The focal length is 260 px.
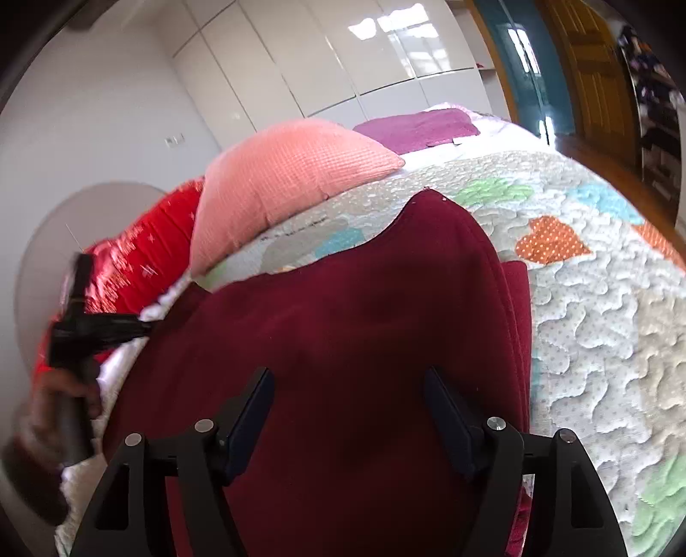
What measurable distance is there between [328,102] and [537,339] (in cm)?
196.4

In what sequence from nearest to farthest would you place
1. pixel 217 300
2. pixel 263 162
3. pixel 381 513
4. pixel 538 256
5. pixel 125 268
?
pixel 381 513, pixel 538 256, pixel 217 300, pixel 263 162, pixel 125 268

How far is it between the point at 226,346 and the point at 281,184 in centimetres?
29.8

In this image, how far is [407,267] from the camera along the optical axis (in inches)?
6.29

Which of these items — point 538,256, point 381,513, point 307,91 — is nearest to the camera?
point 381,513

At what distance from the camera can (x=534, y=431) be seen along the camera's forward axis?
0.09m

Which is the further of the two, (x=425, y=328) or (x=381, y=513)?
(x=425, y=328)

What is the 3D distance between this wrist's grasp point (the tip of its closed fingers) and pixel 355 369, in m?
0.006

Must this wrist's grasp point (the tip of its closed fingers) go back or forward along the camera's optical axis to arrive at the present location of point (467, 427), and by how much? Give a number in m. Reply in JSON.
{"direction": "back", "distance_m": 0.059}

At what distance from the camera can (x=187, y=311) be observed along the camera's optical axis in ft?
0.87

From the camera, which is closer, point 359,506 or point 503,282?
point 359,506

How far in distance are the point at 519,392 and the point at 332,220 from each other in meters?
0.31

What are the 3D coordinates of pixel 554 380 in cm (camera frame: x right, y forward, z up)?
(10.2, 9.5, -3.7)

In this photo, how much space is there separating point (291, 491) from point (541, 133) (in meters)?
3.14

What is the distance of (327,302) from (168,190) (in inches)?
75.74

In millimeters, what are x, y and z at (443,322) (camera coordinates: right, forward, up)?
(50, 126, -9)

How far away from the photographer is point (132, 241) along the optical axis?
460 mm

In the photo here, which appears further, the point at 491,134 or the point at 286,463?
the point at 491,134

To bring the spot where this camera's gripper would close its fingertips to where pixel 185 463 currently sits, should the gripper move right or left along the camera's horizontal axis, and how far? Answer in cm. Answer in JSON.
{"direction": "left", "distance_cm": 4.4}

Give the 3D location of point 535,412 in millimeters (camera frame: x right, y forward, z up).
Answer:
(88, 91, -50)

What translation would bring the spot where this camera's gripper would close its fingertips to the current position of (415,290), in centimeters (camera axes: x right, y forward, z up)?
(3.9, 1.8, 4.4)

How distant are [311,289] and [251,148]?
1.267 ft

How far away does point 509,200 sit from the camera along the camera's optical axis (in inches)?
8.07

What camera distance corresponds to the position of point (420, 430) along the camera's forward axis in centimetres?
10.2

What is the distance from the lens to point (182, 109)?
1.43 metres

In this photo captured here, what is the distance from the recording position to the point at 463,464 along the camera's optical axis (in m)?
0.06

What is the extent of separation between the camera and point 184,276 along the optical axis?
564 millimetres
